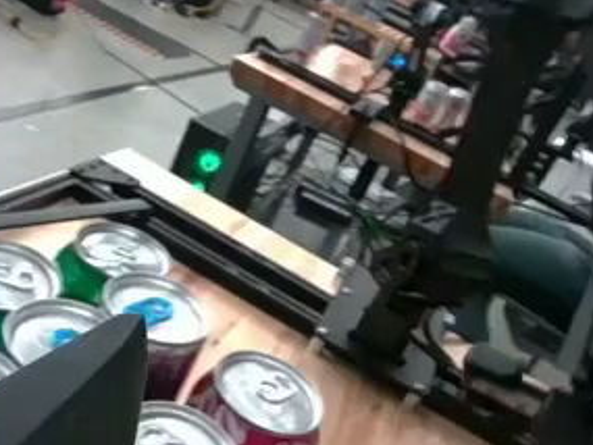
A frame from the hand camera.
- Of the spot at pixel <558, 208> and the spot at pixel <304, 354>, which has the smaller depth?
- the spot at pixel <304, 354>
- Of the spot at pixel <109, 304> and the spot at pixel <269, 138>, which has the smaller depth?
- the spot at pixel <109, 304>
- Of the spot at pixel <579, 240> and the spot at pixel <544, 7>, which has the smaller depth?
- the spot at pixel <544, 7>
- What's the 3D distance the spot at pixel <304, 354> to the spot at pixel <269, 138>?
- 1.54 m
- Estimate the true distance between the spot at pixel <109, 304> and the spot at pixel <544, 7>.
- 0.46 m
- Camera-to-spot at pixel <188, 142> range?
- 2.32 m
